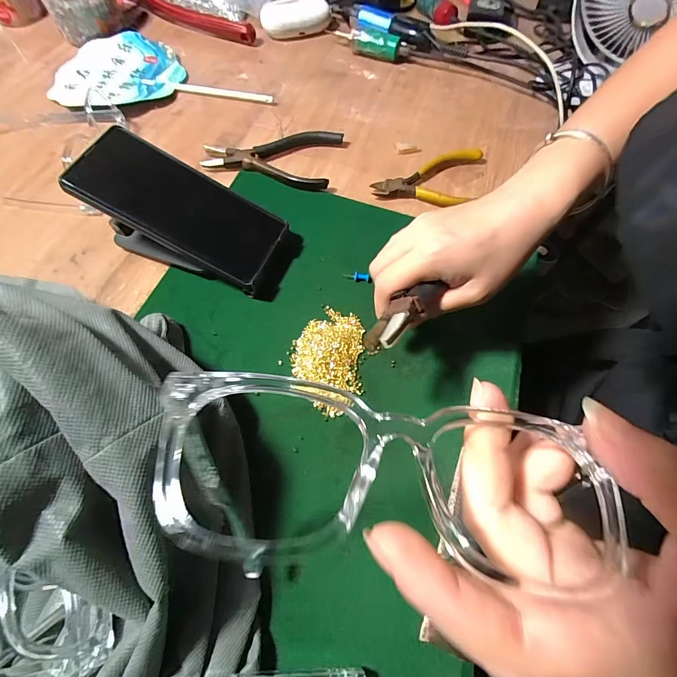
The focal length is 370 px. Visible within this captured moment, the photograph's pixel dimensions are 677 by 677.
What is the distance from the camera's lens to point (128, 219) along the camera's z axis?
0.947ft

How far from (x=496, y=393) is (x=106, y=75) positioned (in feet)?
1.940

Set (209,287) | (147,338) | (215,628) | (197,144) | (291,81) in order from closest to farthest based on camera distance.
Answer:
(215,628) → (147,338) → (209,287) → (197,144) → (291,81)

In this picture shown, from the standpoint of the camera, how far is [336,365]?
28.7cm

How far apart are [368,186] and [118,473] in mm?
326

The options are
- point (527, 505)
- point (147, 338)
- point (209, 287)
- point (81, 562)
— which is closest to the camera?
point (527, 505)

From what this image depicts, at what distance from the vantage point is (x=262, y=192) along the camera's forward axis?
1.237ft

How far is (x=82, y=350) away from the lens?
0.592 ft

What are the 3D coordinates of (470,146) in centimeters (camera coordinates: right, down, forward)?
(14.9, -21.6, 41.3)

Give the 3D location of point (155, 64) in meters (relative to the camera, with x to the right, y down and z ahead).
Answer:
(-0.231, -0.345, 0.461)

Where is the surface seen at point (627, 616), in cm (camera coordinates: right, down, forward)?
(7.1, 6.9, 9.0)

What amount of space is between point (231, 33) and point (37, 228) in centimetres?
35.5

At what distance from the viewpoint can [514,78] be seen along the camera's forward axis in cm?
44.5

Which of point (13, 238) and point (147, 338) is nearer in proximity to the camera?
point (147, 338)

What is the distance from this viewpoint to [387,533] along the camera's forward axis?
97mm

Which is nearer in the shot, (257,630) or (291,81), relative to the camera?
(257,630)

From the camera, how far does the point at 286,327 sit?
0.308 m

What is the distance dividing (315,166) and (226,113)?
13.9 cm

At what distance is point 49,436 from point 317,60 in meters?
0.522

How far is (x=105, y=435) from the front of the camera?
16.5 cm

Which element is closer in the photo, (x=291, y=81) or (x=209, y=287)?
(x=209, y=287)

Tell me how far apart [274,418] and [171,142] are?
0.343 metres

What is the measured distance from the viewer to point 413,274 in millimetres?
224
